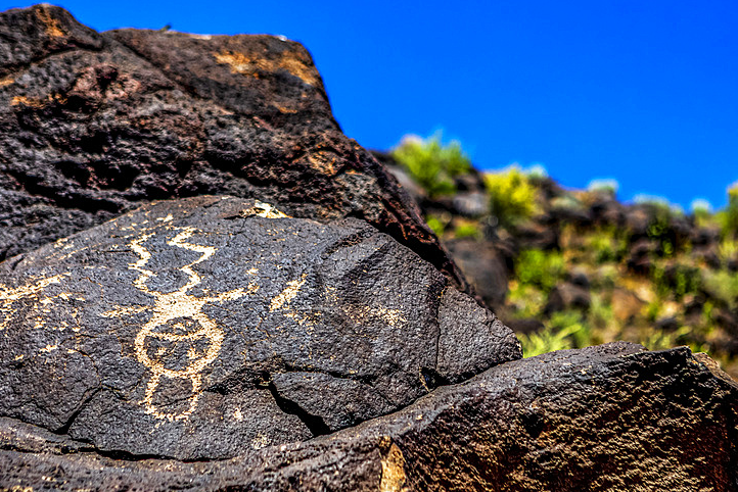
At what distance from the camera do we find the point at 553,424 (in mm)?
2243

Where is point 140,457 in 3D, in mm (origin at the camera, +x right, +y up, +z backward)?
(-603, -560, -2161)

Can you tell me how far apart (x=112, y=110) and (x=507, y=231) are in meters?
8.17

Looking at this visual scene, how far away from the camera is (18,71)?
3.33m

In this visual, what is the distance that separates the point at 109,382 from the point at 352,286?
786 millimetres

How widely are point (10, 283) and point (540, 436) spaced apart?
1752 mm

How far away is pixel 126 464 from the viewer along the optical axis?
2.12m

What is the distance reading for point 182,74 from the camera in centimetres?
346

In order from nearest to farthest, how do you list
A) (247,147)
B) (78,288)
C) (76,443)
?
(76,443) < (78,288) < (247,147)

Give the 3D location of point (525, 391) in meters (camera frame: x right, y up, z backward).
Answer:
(0.44, -0.41, -2.26)

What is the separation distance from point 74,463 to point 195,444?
0.31 metres

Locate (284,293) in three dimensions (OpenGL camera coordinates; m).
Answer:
(-0.26, -0.15, -2.57)

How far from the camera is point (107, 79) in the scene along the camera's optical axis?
131 inches

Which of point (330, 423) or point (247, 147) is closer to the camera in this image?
point (330, 423)

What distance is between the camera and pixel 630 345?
2.46m

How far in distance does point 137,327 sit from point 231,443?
1.68 ft

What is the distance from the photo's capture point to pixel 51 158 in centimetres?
317

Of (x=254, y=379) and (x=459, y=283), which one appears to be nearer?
(x=254, y=379)

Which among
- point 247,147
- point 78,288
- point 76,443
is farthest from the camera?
point 247,147

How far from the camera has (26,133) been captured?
3.20m

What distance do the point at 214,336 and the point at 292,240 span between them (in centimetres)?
50

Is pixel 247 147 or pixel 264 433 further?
pixel 247 147

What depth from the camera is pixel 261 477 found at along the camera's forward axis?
194 centimetres
